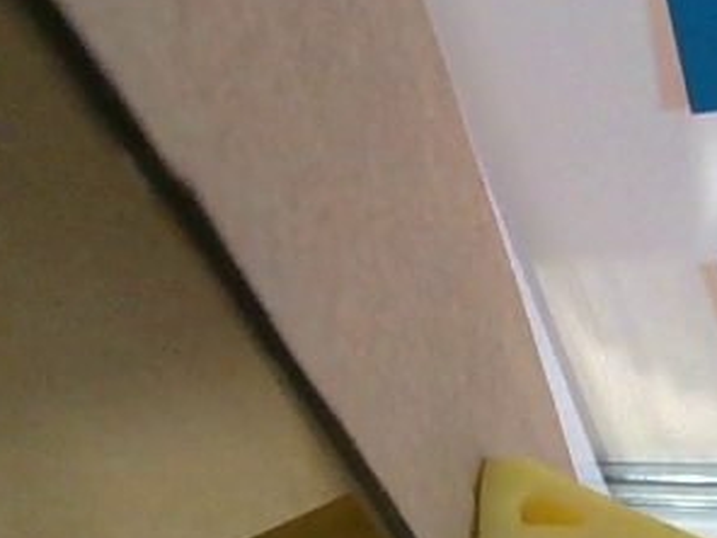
The straight-line distance between the surface at (529, 275) and the surface at (679, 56) is 213 millimeters.
The surface at (529, 54) and the surface at (589, 236) sit about 151 millimeters from each other.
The camera is separated from the surface at (679, 56) by 503 millimeters.
The z-distance from the camera to the surface at (410, 466) is 69 millimeters.
Measured from the camera, the surface at (633, 115) is 543 millimeters away.
The image puts the surface at (529, 54) at a depth of 531 millimeters.
The surface at (529, 275) appears at a camera distance of 670 millimeters.
Measured from the camera, the closer of the surface at (589, 236) and the surface at (434, 461) is the surface at (434, 461).
